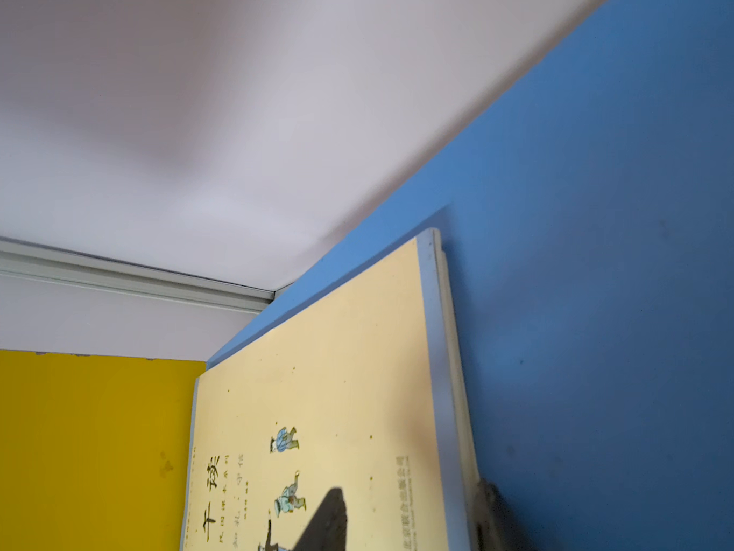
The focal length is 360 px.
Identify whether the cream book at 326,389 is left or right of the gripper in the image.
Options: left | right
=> left
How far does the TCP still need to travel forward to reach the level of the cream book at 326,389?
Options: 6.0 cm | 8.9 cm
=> 6.0 cm
